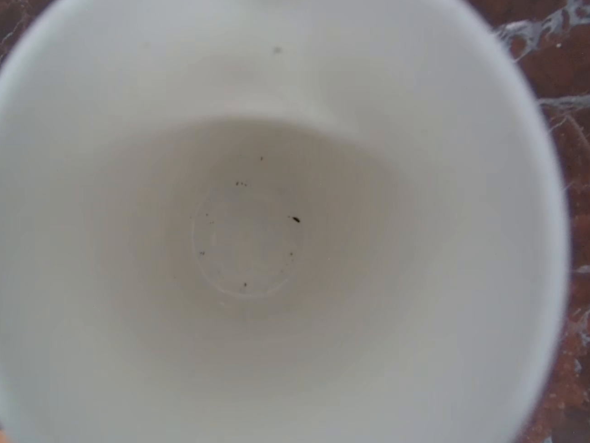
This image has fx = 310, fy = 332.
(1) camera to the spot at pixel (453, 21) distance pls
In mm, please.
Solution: 47 millimetres
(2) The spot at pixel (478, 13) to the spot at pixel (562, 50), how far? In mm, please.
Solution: 51 millimetres
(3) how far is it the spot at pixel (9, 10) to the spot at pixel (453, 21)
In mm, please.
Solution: 252 millimetres
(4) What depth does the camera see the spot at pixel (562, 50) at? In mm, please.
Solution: 204 millimetres
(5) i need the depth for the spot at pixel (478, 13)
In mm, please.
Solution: 198 millimetres
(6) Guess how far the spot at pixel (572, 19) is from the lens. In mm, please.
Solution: 205 millimetres
